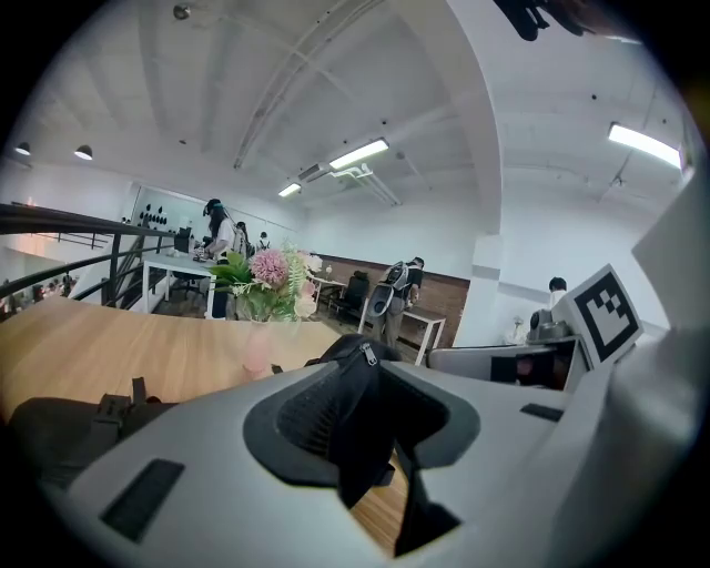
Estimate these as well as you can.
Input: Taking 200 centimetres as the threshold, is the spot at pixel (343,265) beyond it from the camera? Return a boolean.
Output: true
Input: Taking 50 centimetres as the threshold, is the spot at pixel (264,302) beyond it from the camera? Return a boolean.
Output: false
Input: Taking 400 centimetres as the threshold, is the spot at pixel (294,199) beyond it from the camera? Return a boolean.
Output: true
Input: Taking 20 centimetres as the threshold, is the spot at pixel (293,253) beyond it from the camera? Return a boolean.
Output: true
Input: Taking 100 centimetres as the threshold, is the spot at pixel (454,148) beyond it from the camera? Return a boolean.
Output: true
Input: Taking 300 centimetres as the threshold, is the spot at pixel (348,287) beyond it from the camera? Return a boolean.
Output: true
